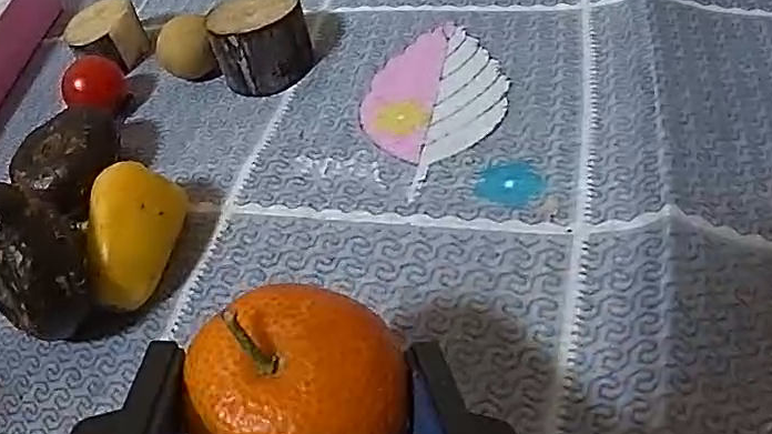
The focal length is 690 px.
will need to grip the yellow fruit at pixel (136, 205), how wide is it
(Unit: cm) About 2.5 cm, judging by the image.
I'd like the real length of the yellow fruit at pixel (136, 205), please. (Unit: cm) I make the yellow fruit at pixel (136, 205) about 4.1 cm.
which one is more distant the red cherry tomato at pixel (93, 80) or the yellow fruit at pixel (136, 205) The red cherry tomato is deeper.
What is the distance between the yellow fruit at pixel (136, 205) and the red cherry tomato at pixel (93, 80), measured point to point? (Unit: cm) Roughly 9.0 cm.
